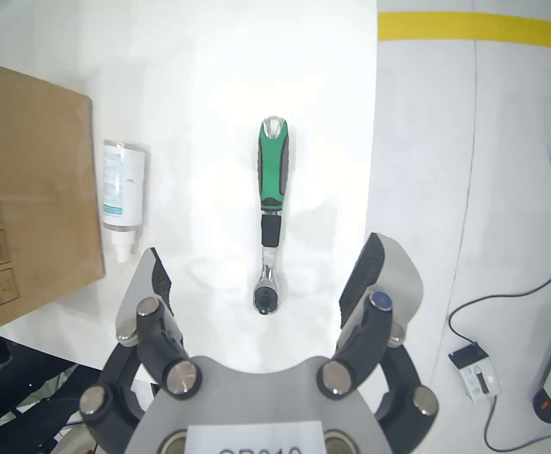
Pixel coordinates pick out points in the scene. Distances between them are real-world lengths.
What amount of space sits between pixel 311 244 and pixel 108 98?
290mm

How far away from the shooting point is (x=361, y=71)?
18.7 centimetres

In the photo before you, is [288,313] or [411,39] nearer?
[288,313]

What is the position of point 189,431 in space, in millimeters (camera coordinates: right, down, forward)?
(-20, 49, 47)

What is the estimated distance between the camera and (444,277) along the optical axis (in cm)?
84.4

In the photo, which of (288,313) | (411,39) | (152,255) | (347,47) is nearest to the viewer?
(152,255)

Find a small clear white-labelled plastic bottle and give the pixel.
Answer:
(121, 185)

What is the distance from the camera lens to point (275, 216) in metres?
0.214

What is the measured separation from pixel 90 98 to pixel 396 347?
0.360m

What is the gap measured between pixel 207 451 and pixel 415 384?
67 mm

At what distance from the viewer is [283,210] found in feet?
0.742

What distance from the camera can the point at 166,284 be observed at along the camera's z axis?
0.099 metres

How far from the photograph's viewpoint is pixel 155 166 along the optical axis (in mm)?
240

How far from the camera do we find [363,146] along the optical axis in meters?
0.200

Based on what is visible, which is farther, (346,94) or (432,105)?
(432,105)

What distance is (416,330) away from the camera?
881 millimetres

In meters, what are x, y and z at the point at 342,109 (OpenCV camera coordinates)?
(0.068, -0.110, 0.197)

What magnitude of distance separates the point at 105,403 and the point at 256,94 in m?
0.239
